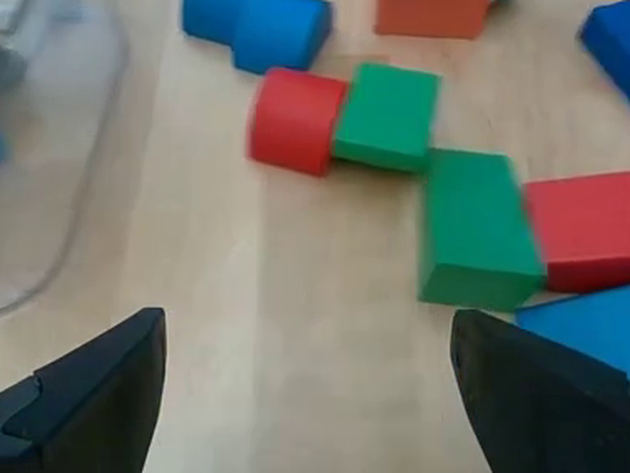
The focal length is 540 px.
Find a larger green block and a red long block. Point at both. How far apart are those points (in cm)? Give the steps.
Larger green block: at (482, 270), depth ≈ 14.6 cm
Red long block: at (614, 240), depth ≈ 14.8 cm
Offset in the image plane ≈ 3.9 cm
Depth offset = 14.8 − 14.6 = 0.2 cm
Total distance = √(offset in the image plane² + depth offset²) = √(3.9² + 0.2²) = 3.9 cm
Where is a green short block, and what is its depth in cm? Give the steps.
Pixel: (386, 116)
Edges: (343, 108), (430, 125)
Size in the image = √((430 − 343)² + (125 − 108)²) = 89 px
Physical size ≈ 2.9 cm
Depth = focal length × physical size ÷ size in the image = 540 × 2.9 ÷ 89 = 17.6 cm
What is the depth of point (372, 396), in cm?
15.5
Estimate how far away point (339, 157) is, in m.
0.20
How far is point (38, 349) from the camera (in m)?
0.17
